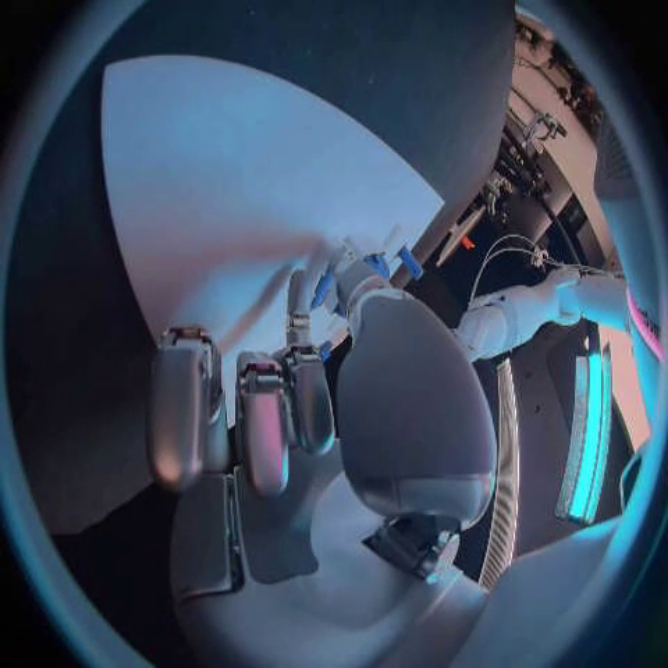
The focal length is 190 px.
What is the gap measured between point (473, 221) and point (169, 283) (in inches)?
73.13

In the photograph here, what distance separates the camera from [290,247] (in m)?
0.11

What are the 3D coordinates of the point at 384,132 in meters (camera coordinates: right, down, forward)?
(0.032, -0.093, 0.083)

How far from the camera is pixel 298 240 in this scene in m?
0.11

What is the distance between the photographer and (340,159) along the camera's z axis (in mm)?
81

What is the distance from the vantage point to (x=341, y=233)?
13.2cm

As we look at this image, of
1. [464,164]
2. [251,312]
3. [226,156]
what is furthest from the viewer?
[464,164]

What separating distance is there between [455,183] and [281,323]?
32.9 cm

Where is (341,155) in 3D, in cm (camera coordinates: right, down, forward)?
(0.6, -7.3, 7.9)

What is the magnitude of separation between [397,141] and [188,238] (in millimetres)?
127

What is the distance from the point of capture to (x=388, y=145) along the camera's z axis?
0.09 metres

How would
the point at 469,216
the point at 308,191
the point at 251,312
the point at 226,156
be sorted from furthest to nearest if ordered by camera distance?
the point at 469,216, the point at 251,312, the point at 308,191, the point at 226,156

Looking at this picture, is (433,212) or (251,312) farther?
(433,212)

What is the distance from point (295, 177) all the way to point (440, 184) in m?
0.23

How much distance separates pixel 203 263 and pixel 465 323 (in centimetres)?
43.3

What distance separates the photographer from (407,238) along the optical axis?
0.811 feet

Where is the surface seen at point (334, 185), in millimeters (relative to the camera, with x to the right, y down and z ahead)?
(3, -66, 93)

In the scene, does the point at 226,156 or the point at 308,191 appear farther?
the point at 308,191

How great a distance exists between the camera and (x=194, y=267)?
68mm

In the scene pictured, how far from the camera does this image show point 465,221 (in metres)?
1.25

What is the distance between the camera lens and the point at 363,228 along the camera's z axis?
149 millimetres

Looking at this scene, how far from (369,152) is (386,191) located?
46 mm

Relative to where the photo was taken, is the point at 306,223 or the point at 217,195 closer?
the point at 217,195
